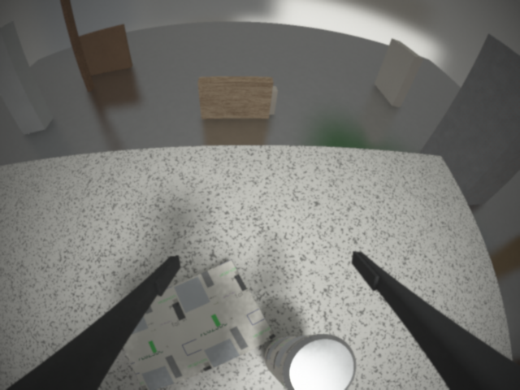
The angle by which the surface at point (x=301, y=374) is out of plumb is 90 deg.
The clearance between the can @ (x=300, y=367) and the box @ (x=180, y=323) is 6 mm.
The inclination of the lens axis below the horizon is 55 deg.
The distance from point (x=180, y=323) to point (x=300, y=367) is 141 mm.
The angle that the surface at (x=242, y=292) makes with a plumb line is 90 deg.
